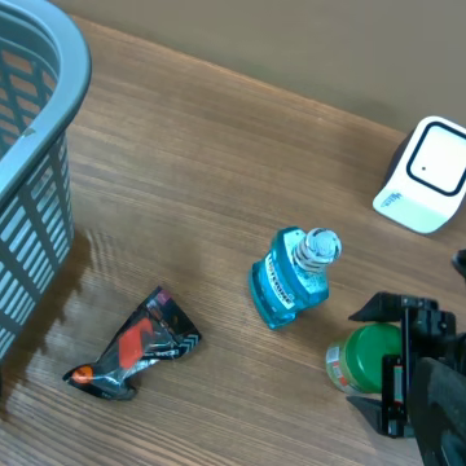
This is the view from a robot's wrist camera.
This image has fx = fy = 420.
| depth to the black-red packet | 455 mm |
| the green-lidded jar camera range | 408 mm |
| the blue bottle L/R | right |
